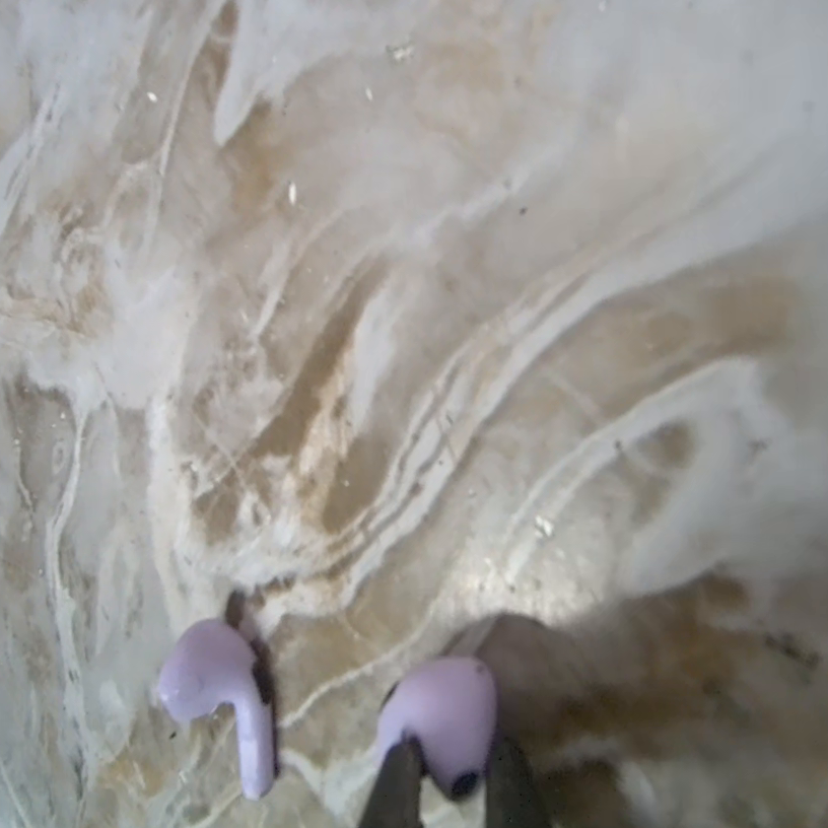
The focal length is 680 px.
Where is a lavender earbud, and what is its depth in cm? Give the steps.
Location: (209, 668)
Edge pixels: (176, 643), (273, 748)
Apparent size = sqrt((273 - 176)**2 + (748 - 643)**2) = 143 px
Real size ~ 2.7 cm
Depth = focal length * real size / apparent size = 680 * 2.7 / 143 = 12.8 cm
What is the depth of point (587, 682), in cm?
9.0
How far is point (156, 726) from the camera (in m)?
0.154
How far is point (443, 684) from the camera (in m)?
0.096
